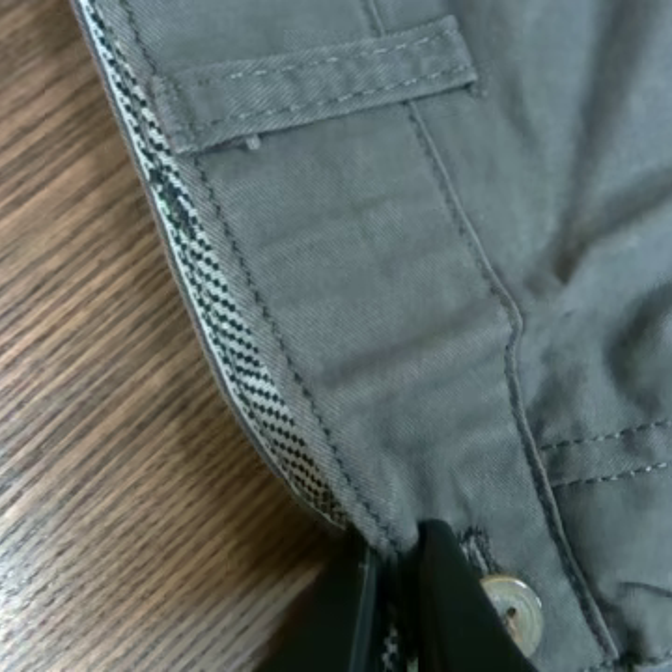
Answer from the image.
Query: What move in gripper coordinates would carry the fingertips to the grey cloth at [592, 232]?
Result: right: 3.6 centimetres, up: 4.0 centimetres, forward: 3.9 centimetres
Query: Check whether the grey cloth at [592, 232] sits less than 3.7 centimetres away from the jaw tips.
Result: no
